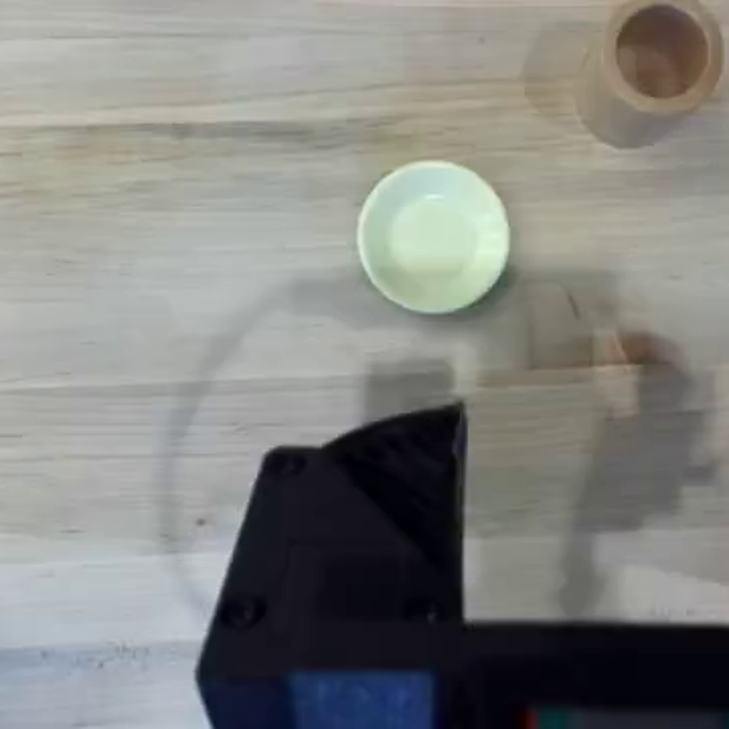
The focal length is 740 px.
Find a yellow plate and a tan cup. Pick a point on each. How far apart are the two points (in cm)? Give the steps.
Yellow plate: pixel (432, 215), depth ≈ 39.2 cm
Tan cup: pixel (653, 67), depth ≈ 38.8 cm
Gap in the image plane ≈ 13.9 cm
Depth gap = 39.2 - 38.8 = 0.4 cm
Straight-line distance = √(gap in the image plane² + depth gap²) = √(13.9² + 0.4²) = 13.9 cm
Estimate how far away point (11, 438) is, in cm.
39.0
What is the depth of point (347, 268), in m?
0.396
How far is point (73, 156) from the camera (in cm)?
38.7
